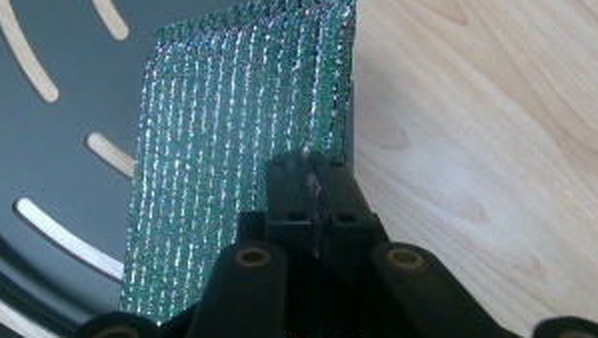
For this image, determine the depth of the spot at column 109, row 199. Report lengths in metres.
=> 0.18m.
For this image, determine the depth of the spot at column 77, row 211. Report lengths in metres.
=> 0.18m.
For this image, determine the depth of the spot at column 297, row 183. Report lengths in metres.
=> 0.10m.
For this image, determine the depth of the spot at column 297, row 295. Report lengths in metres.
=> 0.08m.
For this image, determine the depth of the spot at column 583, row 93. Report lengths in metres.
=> 0.22m.
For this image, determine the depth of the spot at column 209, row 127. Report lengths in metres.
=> 0.15m.
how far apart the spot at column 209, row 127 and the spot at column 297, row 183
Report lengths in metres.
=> 0.07m.
